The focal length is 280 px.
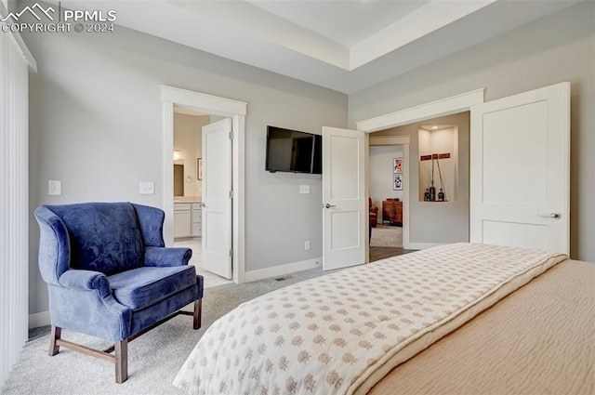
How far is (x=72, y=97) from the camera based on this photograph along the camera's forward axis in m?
2.41

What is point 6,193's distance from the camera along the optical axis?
1703 millimetres

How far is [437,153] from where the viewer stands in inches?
226

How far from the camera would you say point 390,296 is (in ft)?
3.27

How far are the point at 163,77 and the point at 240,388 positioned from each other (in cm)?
300

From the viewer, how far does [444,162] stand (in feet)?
18.5

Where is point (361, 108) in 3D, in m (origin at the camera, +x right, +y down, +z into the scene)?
(0.99, -1.39, 4.30)

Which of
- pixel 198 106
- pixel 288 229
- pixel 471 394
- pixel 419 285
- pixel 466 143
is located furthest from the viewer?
pixel 466 143

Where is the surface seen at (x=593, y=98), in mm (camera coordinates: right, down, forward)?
(2431, -817, 2277)

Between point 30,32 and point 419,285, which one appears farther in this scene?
point 30,32

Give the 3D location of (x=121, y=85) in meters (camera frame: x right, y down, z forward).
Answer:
(-1.66, -1.06, 2.62)

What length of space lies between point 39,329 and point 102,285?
4.09 feet

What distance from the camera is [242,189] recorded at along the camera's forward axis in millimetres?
3400

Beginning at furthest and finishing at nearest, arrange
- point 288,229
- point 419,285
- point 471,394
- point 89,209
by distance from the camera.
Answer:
1. point 288,229
2. point 89,209
3. point 419,285
4. point 471,394

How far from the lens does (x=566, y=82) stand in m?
2.30

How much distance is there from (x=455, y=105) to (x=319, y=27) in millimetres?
1772

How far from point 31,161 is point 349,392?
2897 millimetres

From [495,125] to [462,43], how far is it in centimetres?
98

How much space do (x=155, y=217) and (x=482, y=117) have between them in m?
3.32

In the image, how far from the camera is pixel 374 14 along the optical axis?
115 inches

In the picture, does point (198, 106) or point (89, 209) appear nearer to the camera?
point (89, 209)

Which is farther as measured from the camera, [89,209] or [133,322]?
[89,209]

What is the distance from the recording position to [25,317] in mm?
2014
